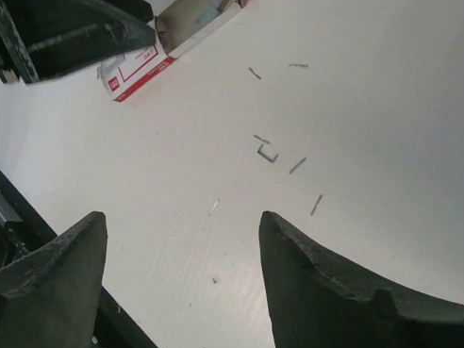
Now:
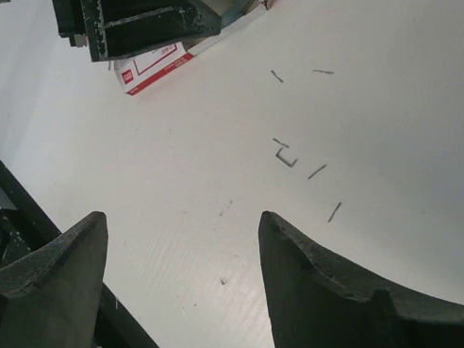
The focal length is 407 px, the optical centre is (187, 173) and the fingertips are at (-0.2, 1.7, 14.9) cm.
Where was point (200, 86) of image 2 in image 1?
[183, 88]
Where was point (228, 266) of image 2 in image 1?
[219, 264]
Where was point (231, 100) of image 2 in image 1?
[213, 100]
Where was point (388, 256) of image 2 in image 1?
[372, 245]
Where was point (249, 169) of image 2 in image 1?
[233, 167]
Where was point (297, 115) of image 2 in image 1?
[276, 110]
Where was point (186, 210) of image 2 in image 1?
[176, 212]
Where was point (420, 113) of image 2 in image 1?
[394, 101]
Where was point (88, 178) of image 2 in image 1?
[84, 186]
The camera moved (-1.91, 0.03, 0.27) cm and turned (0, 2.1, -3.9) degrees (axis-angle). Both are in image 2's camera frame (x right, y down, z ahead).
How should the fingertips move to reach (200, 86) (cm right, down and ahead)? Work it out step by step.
In image 1: (183, 88)
Lens distortion: small
With the camera's turn undone = (183, 88) rotated by (0, -2.1, 3.9) degrees = (174, 87)
Shift in x = 174 - 200 = -26 px
Pixels from centre = 174 - 187 = -13 px
Depth = (focal length · move right - pixels from centre · move ahead) / shift = (407 · (-1.91) - (-13) · 0.27) / (-26) = (-777.37 - (-3.51)) / (-26) = -773.86 / (-26) = 29.8 cm
Right of the camera = (x - centre x) · depth / focal length = (200 - 187) · 29.8 / 407 = 1.0 cm
Down from the camera = (y - centre y) · depth / focal length = (86 - 173) · 29.8 / 407 = -6.4 cm
Offset = (right, down, depth) - fingertips = (1.0, -6.4, 29.8) - (-0.2, 1.7, 14.9) = (1.2, -8.1, 14.9) cm
Between the fingers? no
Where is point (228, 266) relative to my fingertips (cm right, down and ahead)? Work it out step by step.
In image 1: (219, 264)
Lens distortion: small
With the camera's turn undone = (219, 264) rotated by (0, -2.1, 3.9) degrees = (198, 265)
Shift in x = 198 - 228 = -30 px
Pixels from centre = 198 - 187 = 11 px
Depth = (focal length · move right - pixels from centre · move ahead) / shift = (407 · (-1.91) - 11 · 0.27) / (-30) = (-777.37 - 2.97) / (-30) = -780.34 / (-30) = 26.0 cm
Right of the camera = (x - centre x) · depth / focal length = (228 - 187) · 26.0 / 407 = 2.6 cm
Down from the camera = (y - centre y) · depth / focal length = (266 - 173) · 26.0 / 407 = 5.9 cm
Offset = (right, down, depth) - fingertips = (2.6, 5.9, 26.0) - (-0.2, 1.7, 14.9) = (2.8, 4.2, 11.1) cm
Between the fingers? no
